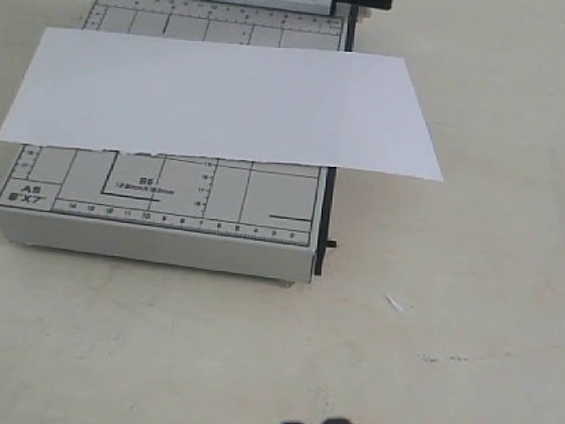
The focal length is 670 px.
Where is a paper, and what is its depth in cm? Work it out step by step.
Position in the image: (100, 90)
Edges: (23, 84), (423, 119)
Apparent size = √((423 − 23)² + (119 − 84)²) = 402 px
Real size ≈ 25.0 cm
Depth = focal length × real size / apparent size = 670 × 25.0 / 402 = 41.7 cm
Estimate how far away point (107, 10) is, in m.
0.47
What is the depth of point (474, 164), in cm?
45.5
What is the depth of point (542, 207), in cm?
43.7
